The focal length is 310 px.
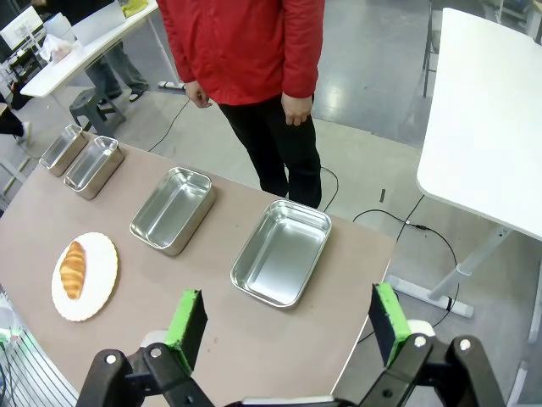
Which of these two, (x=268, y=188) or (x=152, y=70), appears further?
(x=152, y=70)

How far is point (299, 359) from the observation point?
0.47 meters

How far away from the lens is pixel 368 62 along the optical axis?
2305 millimetres

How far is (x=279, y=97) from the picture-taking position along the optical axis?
2.912 ft

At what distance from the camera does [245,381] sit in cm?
46.3

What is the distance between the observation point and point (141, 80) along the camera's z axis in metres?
2.58

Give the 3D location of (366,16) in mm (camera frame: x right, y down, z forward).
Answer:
(1034, -2108, 2773)

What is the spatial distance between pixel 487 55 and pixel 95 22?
6.737 ft

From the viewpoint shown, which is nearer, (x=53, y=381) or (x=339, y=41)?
(x=53, y=381)

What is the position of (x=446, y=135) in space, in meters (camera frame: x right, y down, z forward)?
(0.441, -0.187, 0.670)

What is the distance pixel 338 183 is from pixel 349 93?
846 millimetres

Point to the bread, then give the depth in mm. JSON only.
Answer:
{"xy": [74, 269], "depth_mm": 598}

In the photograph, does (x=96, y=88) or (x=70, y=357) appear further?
(x=96, y=88)

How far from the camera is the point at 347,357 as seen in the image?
17.98 inches

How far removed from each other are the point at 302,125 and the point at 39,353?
3.720 ft

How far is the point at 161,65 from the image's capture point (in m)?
2.90

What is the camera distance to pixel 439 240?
4.643 ft

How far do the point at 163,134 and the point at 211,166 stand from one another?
2.038ft
